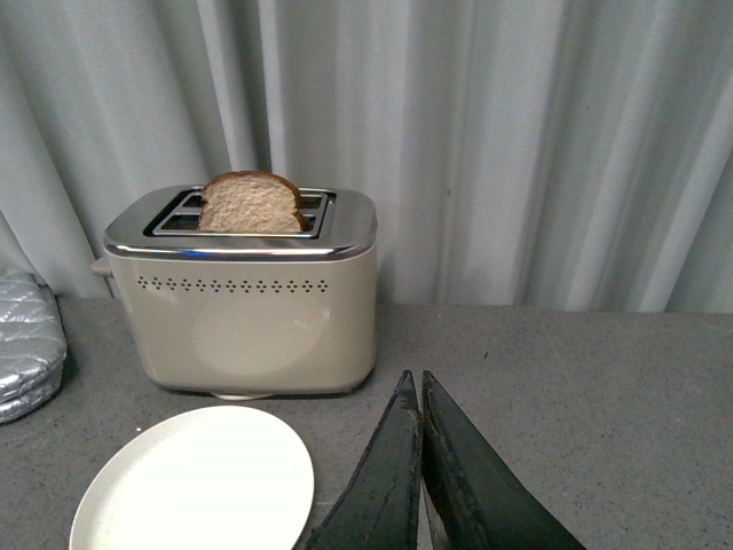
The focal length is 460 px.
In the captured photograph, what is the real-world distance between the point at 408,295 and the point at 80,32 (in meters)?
0.499

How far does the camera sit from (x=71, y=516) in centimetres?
37.4

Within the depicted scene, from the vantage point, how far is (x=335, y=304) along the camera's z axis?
0.417 m

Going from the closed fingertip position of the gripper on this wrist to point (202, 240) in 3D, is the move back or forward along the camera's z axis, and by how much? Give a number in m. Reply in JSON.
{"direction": "forward", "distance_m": 0.297}

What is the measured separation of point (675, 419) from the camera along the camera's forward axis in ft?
1.524

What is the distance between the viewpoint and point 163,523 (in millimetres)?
365

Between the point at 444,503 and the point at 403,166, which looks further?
the point at 403,166

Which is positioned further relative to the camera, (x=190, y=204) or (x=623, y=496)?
(x=190, y=204)

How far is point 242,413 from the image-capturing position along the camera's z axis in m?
0.448

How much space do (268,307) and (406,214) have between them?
25.8 centimetres

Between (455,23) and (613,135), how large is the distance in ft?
0.730

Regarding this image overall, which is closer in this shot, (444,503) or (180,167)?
(444,503)

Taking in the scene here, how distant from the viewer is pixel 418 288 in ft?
2.198

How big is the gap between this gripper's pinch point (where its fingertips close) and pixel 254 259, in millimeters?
309

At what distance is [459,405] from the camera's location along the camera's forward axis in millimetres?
481

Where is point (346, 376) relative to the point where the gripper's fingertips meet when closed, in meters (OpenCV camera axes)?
(-0.029, 0.076, 0.370)

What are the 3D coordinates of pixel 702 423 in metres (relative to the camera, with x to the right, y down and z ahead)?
(0.342, 0.146, 0.460)

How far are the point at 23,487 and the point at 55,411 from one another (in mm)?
89

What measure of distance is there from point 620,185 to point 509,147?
0.478 ft

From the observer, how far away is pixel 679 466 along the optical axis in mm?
415

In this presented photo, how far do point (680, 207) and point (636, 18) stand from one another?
235 millimetres

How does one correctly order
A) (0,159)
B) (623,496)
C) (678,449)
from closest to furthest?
1. (623,496)
2. (678,449)
3. (0,159)

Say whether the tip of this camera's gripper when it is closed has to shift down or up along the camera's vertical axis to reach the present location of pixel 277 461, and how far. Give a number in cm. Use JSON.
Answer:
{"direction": "down", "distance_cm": 14.3}

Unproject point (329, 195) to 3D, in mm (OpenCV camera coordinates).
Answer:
(-41, -93, 499)

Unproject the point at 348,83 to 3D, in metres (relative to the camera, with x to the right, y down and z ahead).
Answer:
(-0.022, -0.239, 0.551)

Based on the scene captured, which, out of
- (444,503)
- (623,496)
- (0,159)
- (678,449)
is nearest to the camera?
(444,503)

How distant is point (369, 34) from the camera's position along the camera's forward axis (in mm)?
507
